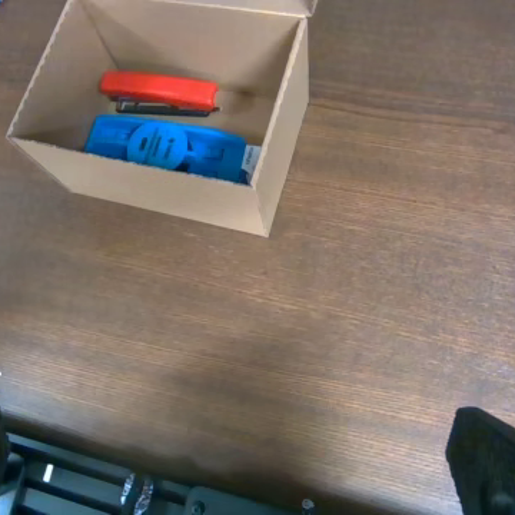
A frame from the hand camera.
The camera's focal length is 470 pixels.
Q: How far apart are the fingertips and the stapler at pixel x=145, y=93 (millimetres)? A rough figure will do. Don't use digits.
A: Three hundred sixty-three millimetres
